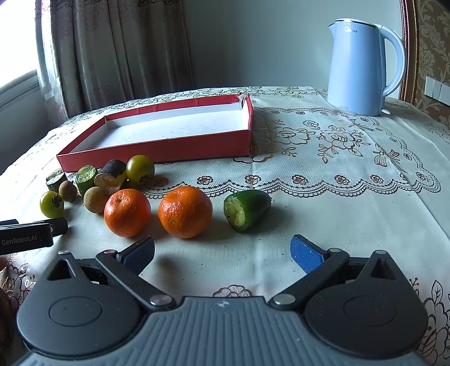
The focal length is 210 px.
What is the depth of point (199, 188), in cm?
22.1
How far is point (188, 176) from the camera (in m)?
0.241
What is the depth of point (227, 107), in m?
0.396
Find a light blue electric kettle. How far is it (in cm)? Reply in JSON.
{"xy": [358, 89], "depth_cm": 36.1}
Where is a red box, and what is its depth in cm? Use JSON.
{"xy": [207, 127], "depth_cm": 34.6}
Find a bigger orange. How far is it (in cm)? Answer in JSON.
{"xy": [185, 211], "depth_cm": 15.0}
